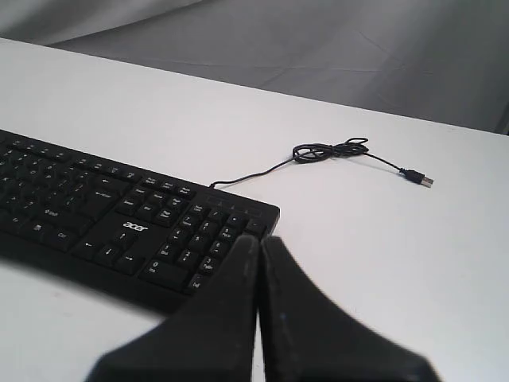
Q1. Measured only along the gripper's pointing direction, how far away from the fingertips is the keyboard at 118,216? Answer in a sentence.
A1. Projected onto the approach axis, the distance from the fingertips to the keyboard at 118,216 comes to 0.217 m.

Q2. Compute the lateral displacement of the keyboard at 118,216 from the center of the fingertips. Answer in a sentence.
A2. The lateral move that lines the hand up with the keyboard at 118,216 is 0.120 m left.

